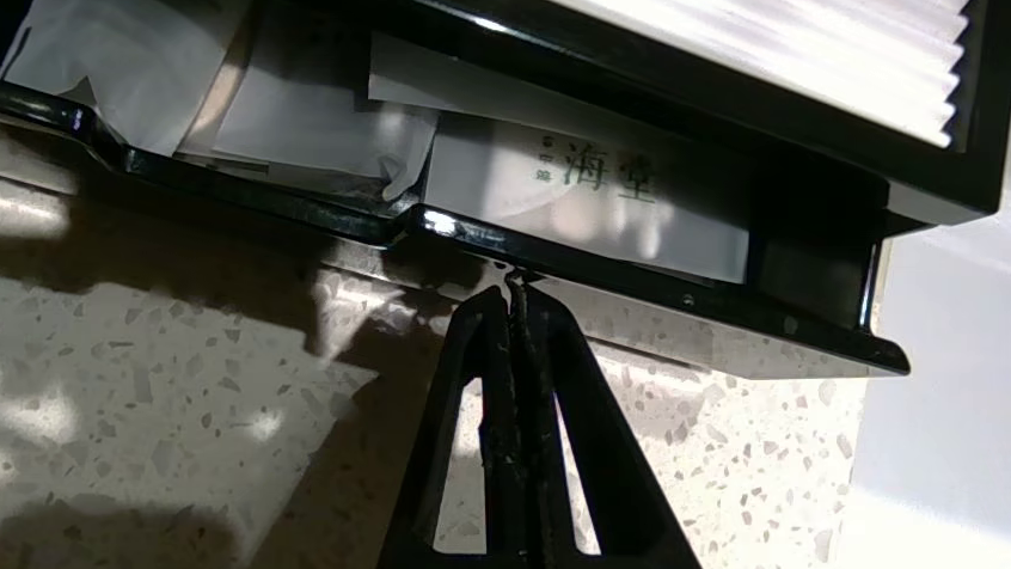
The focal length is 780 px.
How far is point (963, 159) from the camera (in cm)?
11.8
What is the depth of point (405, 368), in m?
0.16
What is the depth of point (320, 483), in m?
0.16
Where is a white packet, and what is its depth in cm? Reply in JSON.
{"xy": [627, 203], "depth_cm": 14.3}
